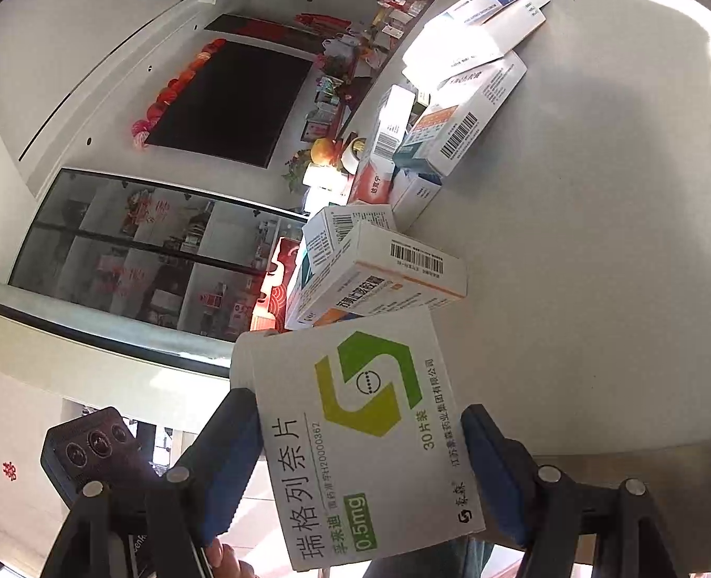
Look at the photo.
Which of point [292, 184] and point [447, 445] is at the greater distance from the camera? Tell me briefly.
Point [292, 184] sits farther back.
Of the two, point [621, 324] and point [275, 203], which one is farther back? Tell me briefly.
Point [275, 203].
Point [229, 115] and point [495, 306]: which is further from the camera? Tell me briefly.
Point [229, 115] is farther.
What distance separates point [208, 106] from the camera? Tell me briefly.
It's roughly 7.5 ft from the lens.
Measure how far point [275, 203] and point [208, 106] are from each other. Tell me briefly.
~4.0 ft
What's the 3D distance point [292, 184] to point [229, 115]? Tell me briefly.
It's about 3.0 ft.
